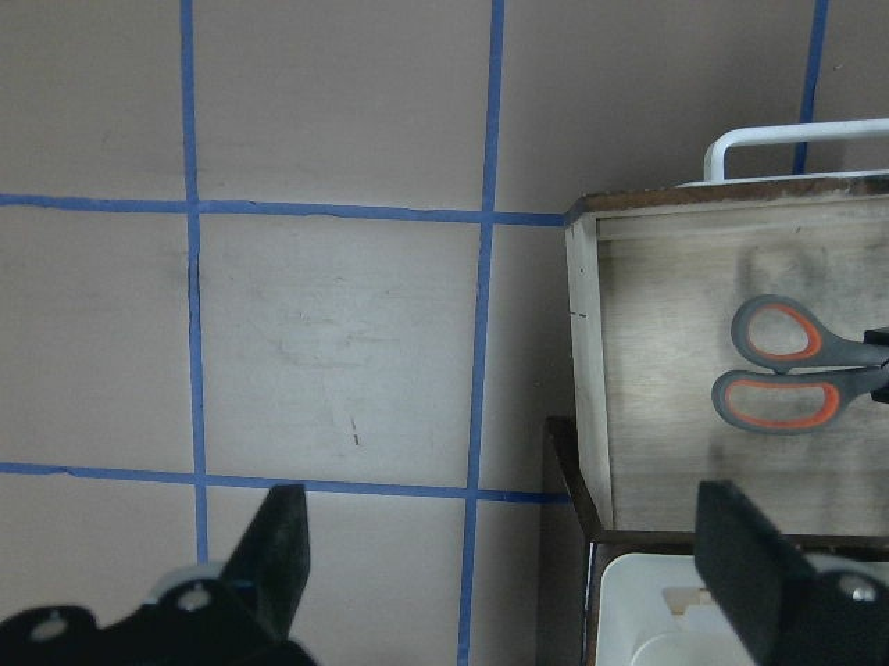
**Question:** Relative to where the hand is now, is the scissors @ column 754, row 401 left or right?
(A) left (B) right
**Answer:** B

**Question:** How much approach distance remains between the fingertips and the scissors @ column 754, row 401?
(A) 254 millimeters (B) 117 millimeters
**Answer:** A

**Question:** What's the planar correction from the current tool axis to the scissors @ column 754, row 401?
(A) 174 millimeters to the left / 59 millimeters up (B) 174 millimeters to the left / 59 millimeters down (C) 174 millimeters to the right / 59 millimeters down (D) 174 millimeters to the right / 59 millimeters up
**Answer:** C

